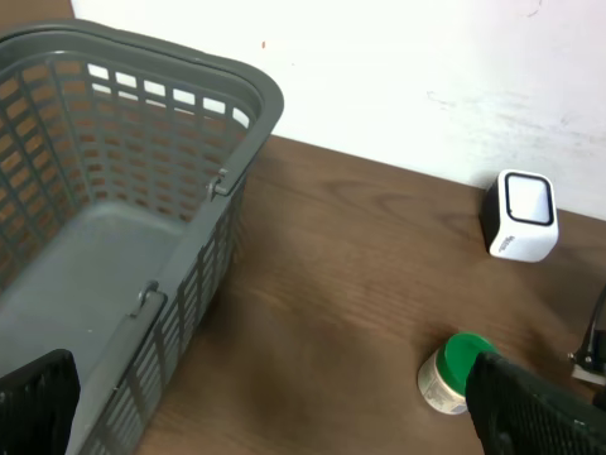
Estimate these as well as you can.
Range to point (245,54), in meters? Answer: 0.683 meters
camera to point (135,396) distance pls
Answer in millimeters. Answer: 294 millimeters
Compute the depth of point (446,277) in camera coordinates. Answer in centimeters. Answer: 62.8 centimeters
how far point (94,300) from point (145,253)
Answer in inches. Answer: 3.6 inches
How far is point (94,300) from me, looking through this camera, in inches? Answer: 19.8 inches
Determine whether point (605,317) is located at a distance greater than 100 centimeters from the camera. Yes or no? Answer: no
